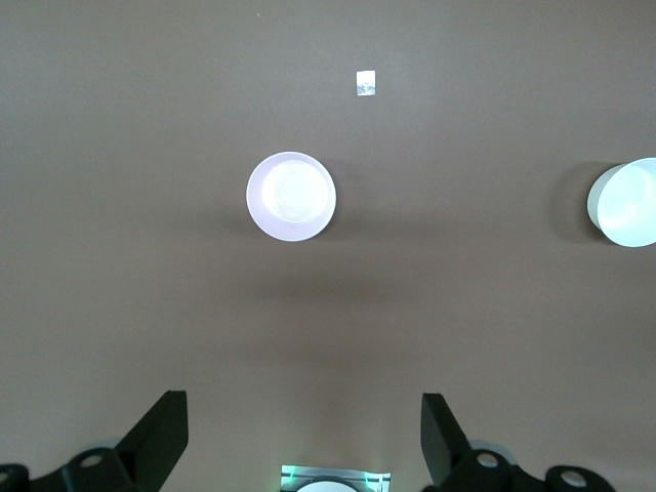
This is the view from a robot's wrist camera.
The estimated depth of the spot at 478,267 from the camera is 23.3 inches.
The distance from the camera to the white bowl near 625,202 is 21.7 inches.
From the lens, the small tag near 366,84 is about 20.7 inches away.
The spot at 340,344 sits 24.8 inches from the camera.
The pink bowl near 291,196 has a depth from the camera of 22.2 inches.
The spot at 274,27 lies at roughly 20.0 inches from the camera.
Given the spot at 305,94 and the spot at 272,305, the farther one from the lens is the spot at 272,305.
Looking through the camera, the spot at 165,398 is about 5.5 inches away.
